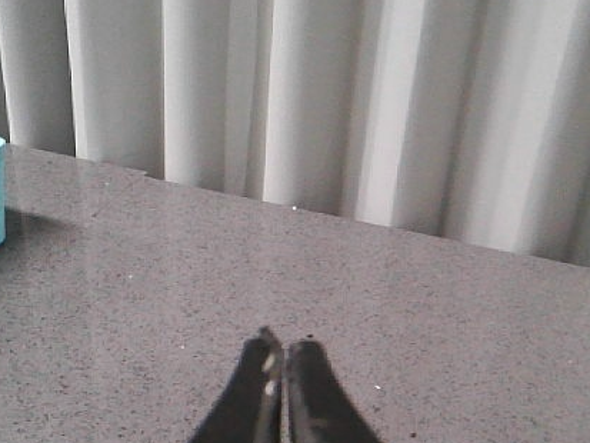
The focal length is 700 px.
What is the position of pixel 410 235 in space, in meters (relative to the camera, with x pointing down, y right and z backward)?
(0.014, 0.122, -0.739)

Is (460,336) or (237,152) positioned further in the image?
(237,152)

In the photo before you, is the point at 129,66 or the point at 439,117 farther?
the point at 129,66

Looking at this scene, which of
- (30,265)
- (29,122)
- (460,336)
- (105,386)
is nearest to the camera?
(105,386)

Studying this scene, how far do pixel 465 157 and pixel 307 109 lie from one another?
0.172 m

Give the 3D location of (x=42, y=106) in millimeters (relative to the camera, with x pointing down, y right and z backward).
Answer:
(-139, -306, -842)

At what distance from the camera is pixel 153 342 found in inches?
21.98

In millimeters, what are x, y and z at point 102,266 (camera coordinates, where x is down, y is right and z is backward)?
(41, -178, -645)

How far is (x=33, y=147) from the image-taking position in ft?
2.832

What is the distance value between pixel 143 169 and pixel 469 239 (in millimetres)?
392

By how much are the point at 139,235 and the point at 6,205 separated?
0.152 metres

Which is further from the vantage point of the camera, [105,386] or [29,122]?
[29,122]

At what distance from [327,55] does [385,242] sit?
200 mm

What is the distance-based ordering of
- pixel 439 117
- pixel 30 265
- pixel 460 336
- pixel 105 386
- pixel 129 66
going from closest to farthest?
pixel 105 386
pixel 460 336
pixel 30 265
pixel 439 117
pixel 129 66

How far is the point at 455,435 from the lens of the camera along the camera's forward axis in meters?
0.495

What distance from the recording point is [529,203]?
701 millimetres

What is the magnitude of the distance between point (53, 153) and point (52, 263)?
0.835 feet

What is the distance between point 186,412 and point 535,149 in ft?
1.342

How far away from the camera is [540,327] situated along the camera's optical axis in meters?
0.612

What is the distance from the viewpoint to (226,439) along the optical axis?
82 mm

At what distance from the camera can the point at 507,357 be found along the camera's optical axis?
572 millimetres

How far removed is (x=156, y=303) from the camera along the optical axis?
60.1 centimetres

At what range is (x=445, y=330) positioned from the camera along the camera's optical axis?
1.964ft
